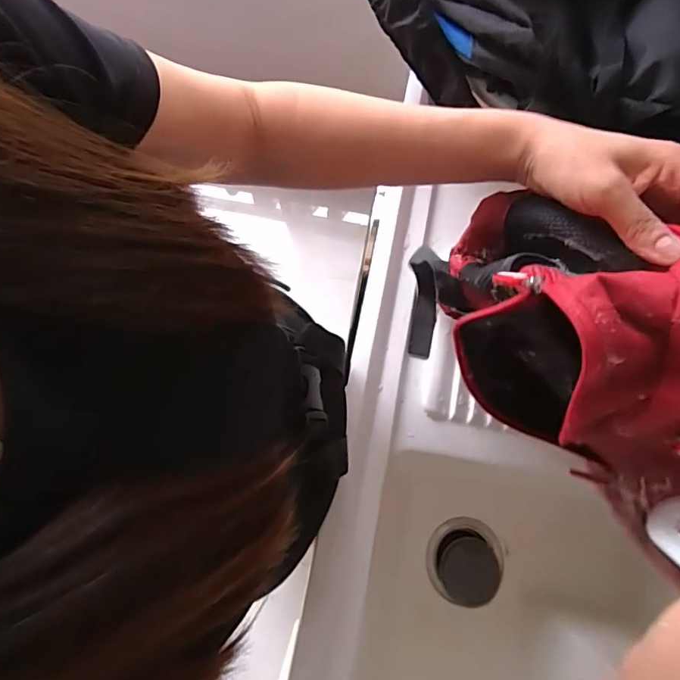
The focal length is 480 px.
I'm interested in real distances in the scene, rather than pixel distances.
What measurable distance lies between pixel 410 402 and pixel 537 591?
35.5 cm

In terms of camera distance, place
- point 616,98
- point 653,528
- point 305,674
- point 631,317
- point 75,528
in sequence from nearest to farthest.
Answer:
point 75,528, point 631,317, point 653,528, point 616,98, point 305,674

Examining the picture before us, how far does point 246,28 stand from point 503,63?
3.169 feet

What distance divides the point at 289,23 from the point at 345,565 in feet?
3.942

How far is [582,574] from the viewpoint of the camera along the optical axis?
67.2cm

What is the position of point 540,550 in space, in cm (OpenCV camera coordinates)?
(28.5, 28.7, 70.8)

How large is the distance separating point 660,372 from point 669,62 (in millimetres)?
327

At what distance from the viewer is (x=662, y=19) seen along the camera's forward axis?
398mm

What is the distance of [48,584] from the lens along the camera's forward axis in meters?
0.172

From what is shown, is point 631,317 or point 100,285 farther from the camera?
point 631,317

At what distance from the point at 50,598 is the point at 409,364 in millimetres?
457

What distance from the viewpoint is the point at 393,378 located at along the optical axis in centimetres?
57.5

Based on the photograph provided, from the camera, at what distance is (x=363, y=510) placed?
54.3 centimetres

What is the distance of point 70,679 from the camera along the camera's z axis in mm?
173

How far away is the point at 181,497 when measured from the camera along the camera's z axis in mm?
217

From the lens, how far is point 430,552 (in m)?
0.761

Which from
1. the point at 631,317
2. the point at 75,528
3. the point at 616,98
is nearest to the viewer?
the point at 75,528

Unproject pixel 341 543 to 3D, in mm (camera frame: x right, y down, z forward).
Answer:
(6, 203, 532)

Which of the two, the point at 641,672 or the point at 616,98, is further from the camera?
the point at 616,98

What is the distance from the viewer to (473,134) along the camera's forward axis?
0.318 meters

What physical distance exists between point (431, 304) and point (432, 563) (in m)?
0.402

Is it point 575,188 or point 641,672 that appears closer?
point 641,672

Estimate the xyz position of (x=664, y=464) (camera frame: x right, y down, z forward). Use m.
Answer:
(0.200, 0.074, 0.297)
